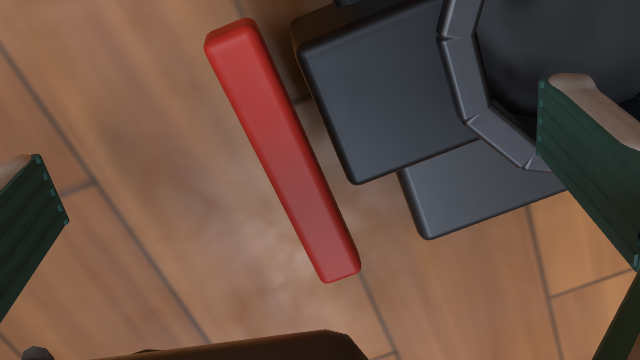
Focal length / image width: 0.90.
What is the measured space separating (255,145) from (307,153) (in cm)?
1.5

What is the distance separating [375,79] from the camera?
180mm

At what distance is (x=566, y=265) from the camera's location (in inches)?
10.88

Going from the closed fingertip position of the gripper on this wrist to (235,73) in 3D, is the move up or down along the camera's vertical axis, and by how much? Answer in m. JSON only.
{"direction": "up", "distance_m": 0.019}

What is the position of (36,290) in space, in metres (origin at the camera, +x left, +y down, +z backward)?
(0.123, 0.048, -0.251)

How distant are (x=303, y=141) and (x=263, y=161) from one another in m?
0.013

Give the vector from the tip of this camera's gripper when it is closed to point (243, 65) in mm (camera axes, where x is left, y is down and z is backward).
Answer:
(11, -21, 22)

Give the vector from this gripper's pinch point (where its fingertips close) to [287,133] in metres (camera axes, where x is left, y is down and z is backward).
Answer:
(0.001, -0.005, 0.010)

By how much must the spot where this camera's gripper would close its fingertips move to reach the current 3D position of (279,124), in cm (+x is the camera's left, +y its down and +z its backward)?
(0.3, -0.7, 1.2)

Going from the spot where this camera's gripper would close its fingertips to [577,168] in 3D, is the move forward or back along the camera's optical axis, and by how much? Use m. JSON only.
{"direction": "back", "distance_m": 0.028}

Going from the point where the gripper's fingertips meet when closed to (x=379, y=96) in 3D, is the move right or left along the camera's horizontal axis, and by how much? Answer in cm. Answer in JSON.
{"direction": "right", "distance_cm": 2.7}

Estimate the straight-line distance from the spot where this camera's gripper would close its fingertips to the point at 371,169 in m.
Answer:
0.036

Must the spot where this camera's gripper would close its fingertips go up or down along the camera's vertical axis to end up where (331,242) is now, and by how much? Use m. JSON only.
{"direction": "down", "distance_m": 0.028}

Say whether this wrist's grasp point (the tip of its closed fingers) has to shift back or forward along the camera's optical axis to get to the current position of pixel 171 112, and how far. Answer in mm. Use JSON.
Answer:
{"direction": "forward", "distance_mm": 43}

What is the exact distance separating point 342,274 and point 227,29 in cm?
8.7

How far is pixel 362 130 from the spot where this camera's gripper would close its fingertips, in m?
0.029

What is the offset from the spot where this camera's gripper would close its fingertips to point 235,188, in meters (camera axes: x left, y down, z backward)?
(0.026, 0.012, -0.063)

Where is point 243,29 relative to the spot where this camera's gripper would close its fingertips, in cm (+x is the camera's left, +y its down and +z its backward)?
(1.1, -3.0, 2.5)

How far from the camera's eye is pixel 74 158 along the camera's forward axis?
0.725ft

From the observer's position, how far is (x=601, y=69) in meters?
0.210
